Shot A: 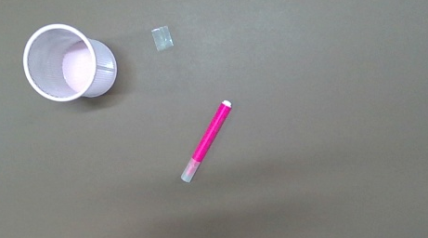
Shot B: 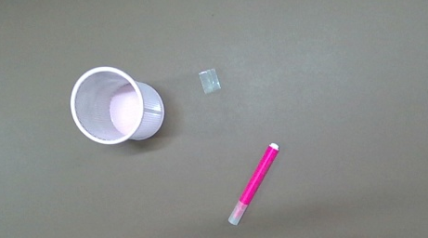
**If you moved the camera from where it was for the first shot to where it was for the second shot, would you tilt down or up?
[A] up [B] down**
[A] up

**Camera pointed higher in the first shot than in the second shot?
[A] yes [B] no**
[B] no

